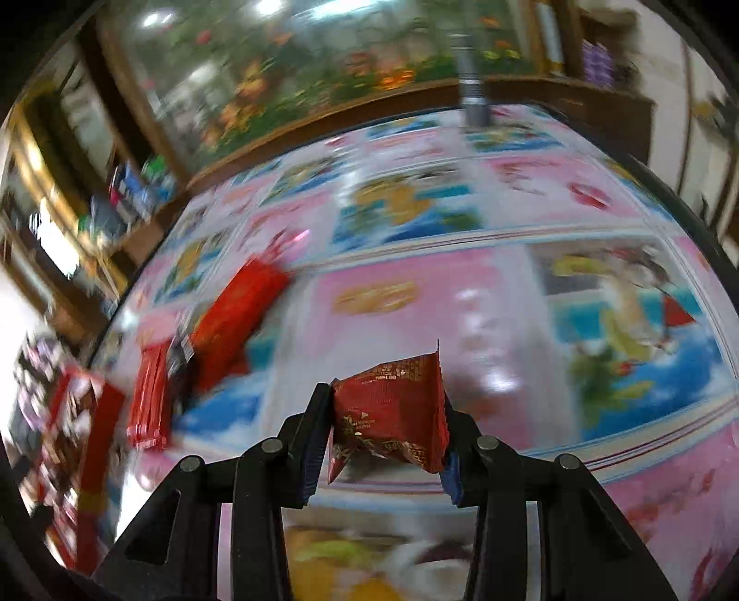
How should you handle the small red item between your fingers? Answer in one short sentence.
Hold it with a light, steady grip so that it isn't crushed or torn.
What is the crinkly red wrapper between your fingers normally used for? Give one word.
Packaging
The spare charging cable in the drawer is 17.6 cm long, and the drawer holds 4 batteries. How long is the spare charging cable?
The spare charging cable is 17.6 cm long.
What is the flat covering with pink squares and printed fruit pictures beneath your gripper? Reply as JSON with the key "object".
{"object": "tablecloth"}
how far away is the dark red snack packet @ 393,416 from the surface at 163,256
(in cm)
52.9
